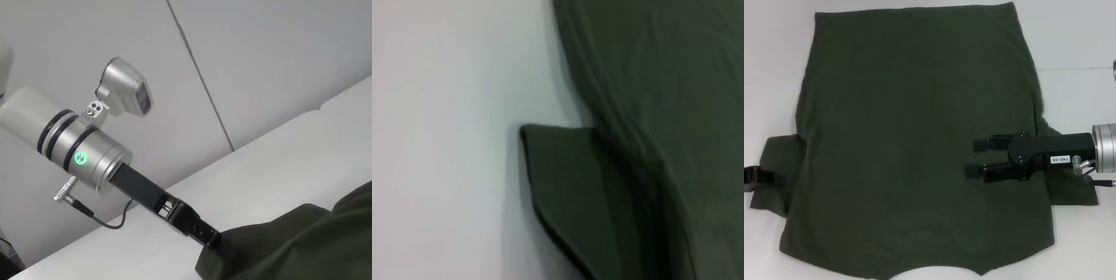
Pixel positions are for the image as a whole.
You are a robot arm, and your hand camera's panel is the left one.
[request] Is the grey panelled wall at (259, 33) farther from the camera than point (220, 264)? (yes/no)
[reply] Yes
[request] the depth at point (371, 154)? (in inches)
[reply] Approximately 25.4 inches
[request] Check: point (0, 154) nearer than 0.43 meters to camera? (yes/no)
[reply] No
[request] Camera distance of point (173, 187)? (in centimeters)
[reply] Approximately 83.6 centimeters
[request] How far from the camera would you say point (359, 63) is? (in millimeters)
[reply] Approximately 921 millimeters
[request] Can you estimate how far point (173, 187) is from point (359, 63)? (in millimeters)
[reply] Approximately 411 millimeters
